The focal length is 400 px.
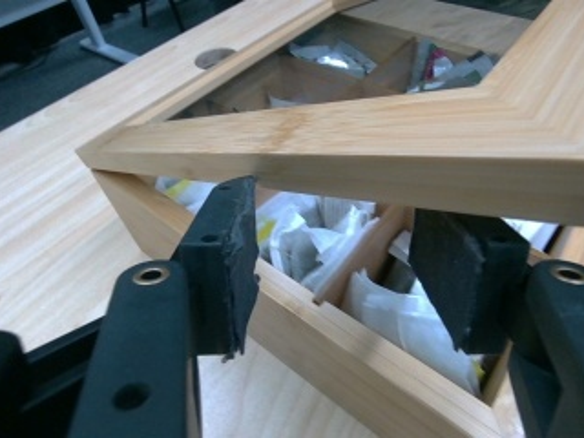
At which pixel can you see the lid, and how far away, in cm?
(378, 150), 8.4 cm

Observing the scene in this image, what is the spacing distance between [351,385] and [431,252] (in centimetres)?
9.3

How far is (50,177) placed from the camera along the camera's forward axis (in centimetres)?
33.5

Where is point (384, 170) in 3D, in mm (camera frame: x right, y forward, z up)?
(20, 84, 10)

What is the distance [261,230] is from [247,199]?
107 millimetres

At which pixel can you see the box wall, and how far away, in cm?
[333, 351], 15.1 cm

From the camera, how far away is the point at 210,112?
0.826ft

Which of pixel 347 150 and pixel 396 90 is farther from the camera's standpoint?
pixel 396 90

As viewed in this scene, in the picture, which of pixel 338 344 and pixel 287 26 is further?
pixel 287 26

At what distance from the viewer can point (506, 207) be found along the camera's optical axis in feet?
0.227

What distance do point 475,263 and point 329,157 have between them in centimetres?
3.9

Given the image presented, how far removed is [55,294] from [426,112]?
25.8 centimetres

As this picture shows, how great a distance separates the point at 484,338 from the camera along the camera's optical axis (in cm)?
8.0

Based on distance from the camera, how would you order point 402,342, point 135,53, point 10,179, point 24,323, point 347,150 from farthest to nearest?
point 135,53 → point 10,179 → point 24,323 → point 402,342 → point 347,150

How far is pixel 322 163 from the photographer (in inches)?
3.77

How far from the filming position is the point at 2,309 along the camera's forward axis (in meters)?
0.254

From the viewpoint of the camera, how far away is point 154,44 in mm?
1919

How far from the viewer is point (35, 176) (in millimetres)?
338

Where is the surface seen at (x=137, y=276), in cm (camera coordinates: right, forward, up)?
(-2.8, 7.4, -1.1)
